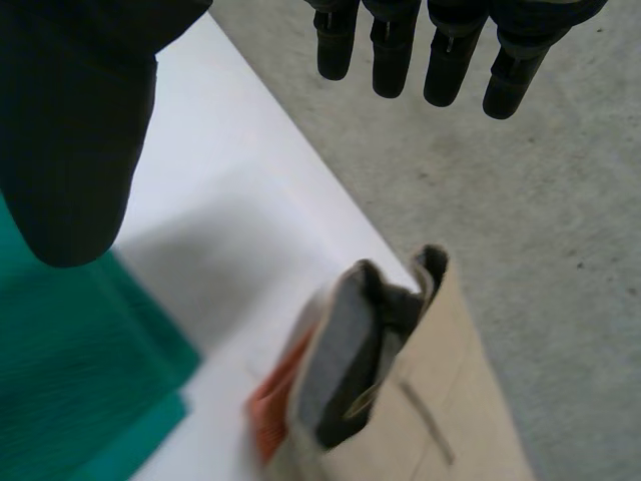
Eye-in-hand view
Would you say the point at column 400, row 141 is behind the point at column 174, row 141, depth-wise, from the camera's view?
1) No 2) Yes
2
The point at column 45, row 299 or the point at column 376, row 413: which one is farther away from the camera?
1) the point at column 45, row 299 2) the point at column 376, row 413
1
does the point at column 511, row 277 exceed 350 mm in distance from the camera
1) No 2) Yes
2
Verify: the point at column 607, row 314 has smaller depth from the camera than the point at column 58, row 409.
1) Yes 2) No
2
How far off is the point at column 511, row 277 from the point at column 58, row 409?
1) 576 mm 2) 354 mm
1
